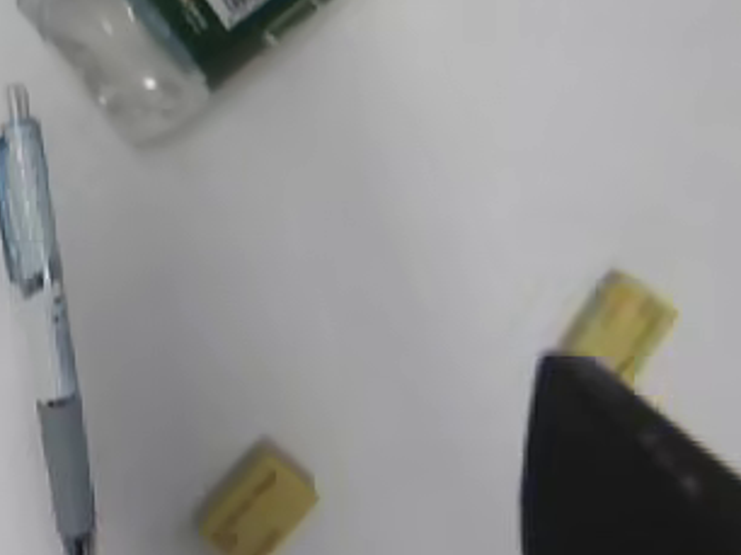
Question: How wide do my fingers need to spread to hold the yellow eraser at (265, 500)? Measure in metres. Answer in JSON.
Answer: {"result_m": 0.024}

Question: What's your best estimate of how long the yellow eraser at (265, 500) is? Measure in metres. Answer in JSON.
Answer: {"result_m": 0.033}

